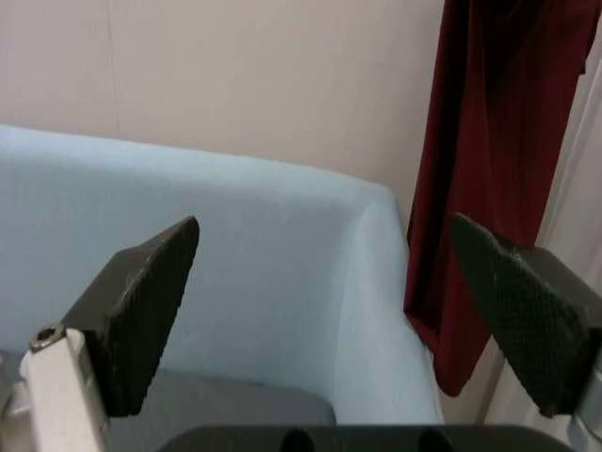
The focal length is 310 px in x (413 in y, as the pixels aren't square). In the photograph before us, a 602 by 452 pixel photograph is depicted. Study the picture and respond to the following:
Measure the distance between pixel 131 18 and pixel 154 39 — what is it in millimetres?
57

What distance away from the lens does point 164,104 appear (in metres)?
0.72

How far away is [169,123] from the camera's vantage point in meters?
0.74

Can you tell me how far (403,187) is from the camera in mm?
765

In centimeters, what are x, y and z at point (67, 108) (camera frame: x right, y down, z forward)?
(-56.0, -21.7, 73.4)

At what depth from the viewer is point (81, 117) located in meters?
0.74

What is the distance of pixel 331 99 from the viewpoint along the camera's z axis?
0.71 metres

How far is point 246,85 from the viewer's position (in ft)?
2.32

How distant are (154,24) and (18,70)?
1.136 feet

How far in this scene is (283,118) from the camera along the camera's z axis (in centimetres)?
72.6

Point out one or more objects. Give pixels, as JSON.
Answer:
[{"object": "red garment", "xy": [498, 160]}]

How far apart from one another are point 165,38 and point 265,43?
0.746 feet

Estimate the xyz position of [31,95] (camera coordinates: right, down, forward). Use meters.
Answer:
(-0.640, -0.239, 0.726)

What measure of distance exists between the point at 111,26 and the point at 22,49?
22.2 cm

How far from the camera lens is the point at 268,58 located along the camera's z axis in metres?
0.69
